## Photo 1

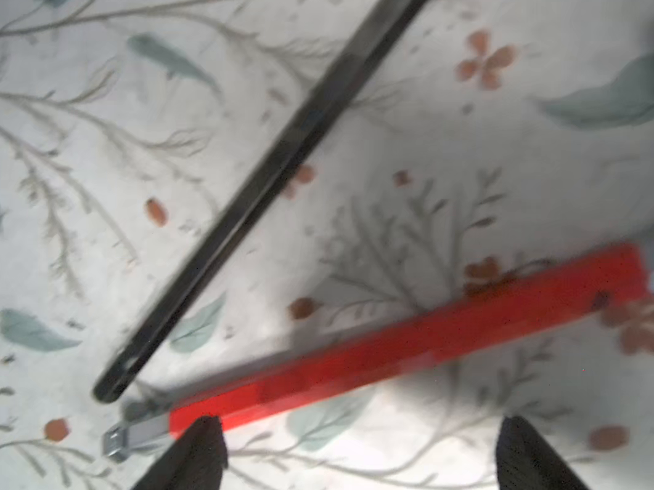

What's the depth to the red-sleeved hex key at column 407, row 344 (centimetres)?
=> 10.8cm.
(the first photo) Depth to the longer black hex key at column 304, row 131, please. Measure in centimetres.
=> 10.3cm.
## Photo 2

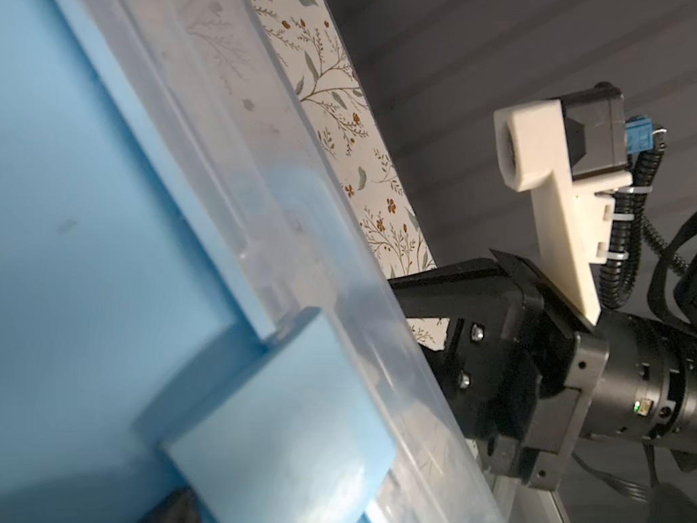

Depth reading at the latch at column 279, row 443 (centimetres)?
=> 10.6cm.
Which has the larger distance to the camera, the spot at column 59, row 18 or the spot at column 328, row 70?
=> The spot at column 328, row 70.
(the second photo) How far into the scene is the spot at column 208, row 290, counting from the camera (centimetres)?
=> 10.9cm.
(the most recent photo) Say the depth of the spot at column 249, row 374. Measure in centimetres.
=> 10.7cm.
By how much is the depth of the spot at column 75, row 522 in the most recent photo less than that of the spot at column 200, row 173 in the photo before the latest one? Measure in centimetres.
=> 2.2cm.
